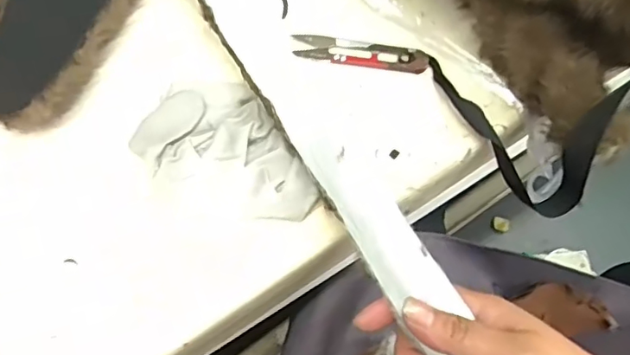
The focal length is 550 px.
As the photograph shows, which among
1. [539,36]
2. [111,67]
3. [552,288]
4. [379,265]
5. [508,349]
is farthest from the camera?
[552,288]

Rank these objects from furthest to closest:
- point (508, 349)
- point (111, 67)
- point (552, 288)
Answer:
point (552, 288), point (111, 67), point (508, 349)

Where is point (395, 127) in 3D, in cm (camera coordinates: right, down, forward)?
(5.5, -3.4, 37.9)

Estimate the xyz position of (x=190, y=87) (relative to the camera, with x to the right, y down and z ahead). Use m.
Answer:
(-0.090, -0.065, 0.397)

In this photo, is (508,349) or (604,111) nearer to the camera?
(508,349)

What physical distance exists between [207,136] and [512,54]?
209 mm

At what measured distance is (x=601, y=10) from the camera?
1.065 ft

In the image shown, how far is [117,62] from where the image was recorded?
398 millimetres

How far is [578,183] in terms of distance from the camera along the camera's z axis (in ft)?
1.206

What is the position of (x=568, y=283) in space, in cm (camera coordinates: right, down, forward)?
(25.4, 10.6, 56.0)

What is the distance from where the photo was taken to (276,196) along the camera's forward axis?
35.7 centimetres

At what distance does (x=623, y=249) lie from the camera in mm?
1205

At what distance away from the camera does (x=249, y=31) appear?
0.399 metres

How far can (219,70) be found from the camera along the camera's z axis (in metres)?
0.402

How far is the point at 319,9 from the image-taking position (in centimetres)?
42.7

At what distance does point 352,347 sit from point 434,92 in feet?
0.643

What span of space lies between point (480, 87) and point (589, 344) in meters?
0.330

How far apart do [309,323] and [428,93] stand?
20.3cm

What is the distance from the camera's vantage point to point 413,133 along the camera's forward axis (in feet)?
1.237

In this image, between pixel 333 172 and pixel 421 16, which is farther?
pixel 421 16

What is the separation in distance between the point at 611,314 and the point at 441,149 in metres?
0.326

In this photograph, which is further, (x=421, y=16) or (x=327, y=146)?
(x=421, y=16)

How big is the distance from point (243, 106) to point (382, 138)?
0.319 ft
